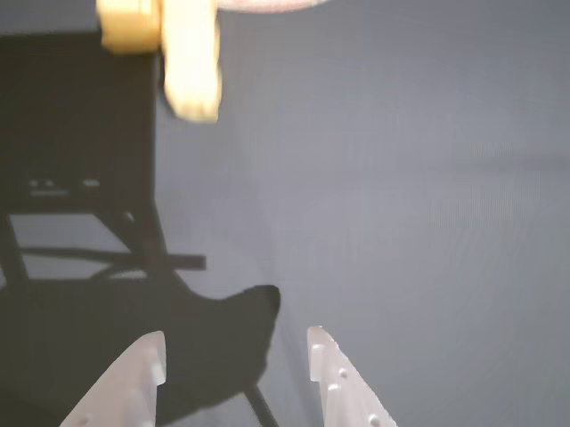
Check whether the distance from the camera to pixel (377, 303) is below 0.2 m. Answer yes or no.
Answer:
yes
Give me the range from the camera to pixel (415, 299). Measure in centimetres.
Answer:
11.8 cm from the camera.
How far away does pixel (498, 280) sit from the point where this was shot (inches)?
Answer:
Roughly 4.6 in.
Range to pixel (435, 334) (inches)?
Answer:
It's 4.8 in away.
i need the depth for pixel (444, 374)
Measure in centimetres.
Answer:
I'd say 12.4 cm.
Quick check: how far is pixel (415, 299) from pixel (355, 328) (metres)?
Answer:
Around 0.025 m, point to point.
